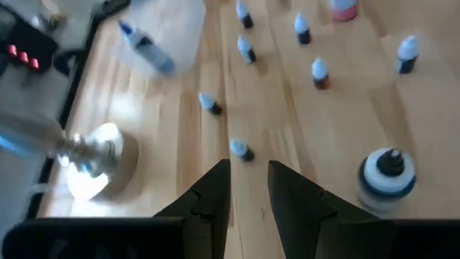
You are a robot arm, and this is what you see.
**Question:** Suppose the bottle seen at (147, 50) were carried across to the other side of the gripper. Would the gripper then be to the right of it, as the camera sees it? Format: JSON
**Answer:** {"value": "no"}

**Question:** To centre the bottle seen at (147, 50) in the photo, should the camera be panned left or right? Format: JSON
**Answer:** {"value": "left"}

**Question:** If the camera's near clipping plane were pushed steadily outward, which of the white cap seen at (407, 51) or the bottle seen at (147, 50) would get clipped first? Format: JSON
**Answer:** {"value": "the white cap"}

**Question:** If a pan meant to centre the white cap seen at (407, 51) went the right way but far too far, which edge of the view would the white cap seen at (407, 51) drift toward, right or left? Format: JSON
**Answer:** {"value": "left"}

